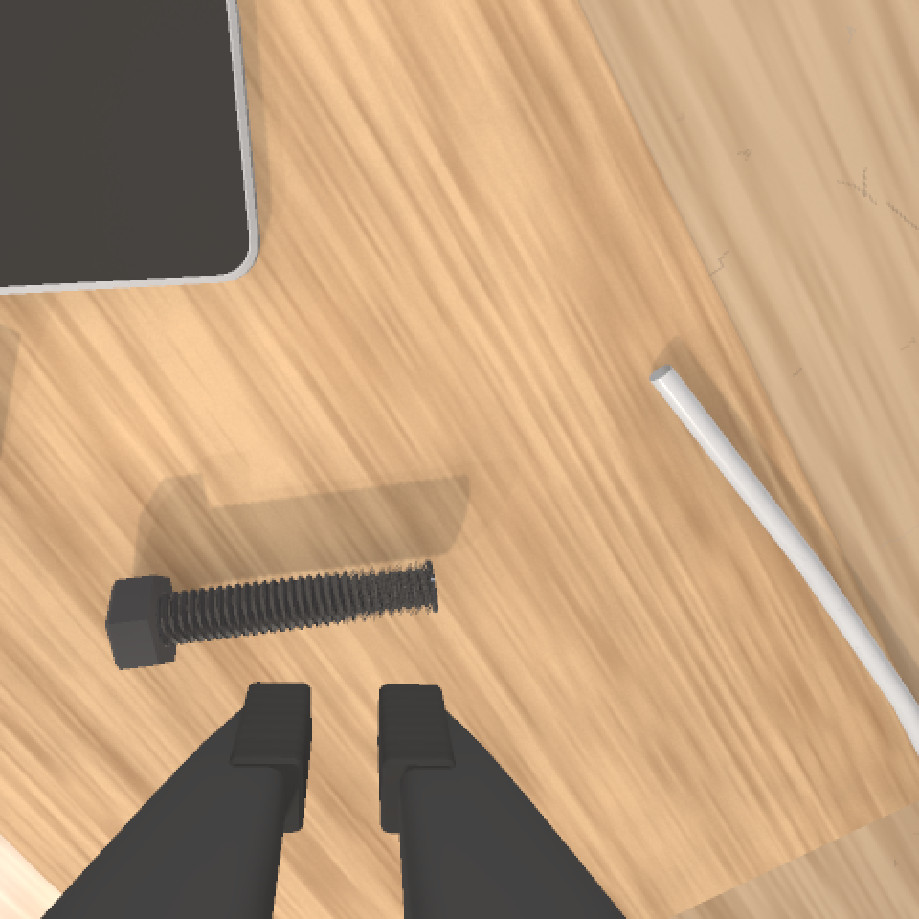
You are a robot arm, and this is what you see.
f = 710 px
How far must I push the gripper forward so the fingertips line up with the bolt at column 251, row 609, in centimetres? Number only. 9.2
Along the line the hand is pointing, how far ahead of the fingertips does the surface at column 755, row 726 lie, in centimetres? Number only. 11.3
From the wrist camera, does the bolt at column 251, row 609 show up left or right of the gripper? left
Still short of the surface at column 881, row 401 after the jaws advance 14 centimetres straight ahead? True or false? false
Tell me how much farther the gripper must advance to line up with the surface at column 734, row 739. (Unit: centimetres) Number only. 11.3
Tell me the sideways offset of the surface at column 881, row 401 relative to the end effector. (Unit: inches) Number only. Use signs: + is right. 6.0
